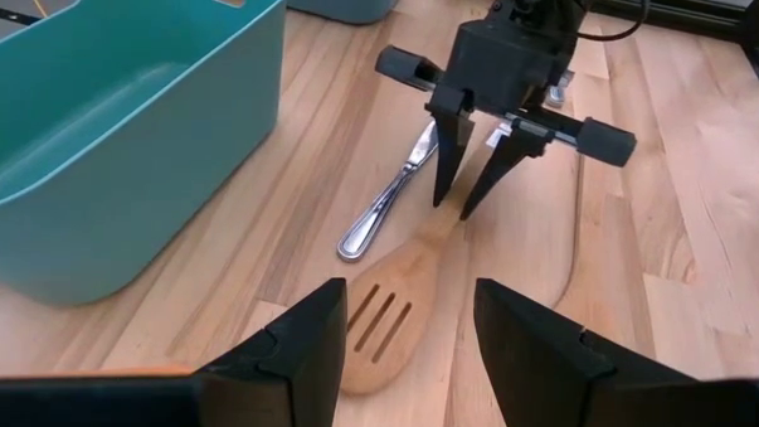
1. Suppose the teal bin at x=125, y=95 gets bumped rightward in the photo. Does that move it toward the centre?
yes
2. Compared with the spot now at the image centre, does the teal bin at x=125, y=95 slip out of the picture earlier or later when the camera turns right?
earlier
